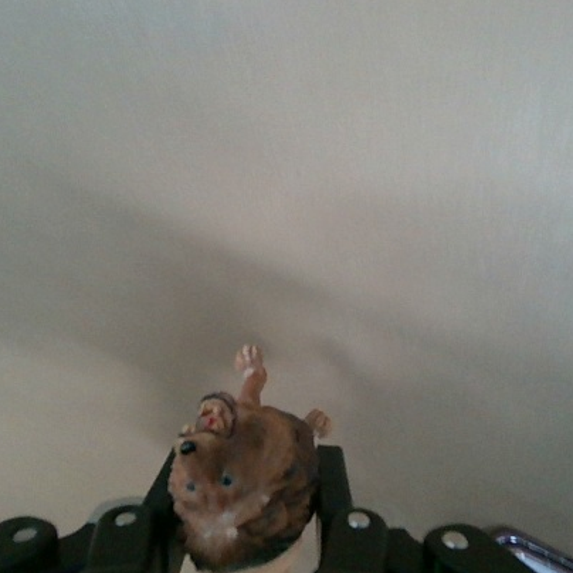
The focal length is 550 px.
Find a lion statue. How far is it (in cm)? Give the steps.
Location: (241, 485)
Edge pixels: (171, 474), (312, 503)
Size in the image = √((312 - 171)² + (503 - 474)²) = 144 px
Physical size ≈ 3.3 cm
Depth = focal length × physical size / size in the image = 550 × 3.3 / 144 = 12.6 cm
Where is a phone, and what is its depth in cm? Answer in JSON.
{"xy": [570, 570], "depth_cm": 23.3}
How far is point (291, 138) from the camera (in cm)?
19.1
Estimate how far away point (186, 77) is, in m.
0.187
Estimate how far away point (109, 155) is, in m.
0.198
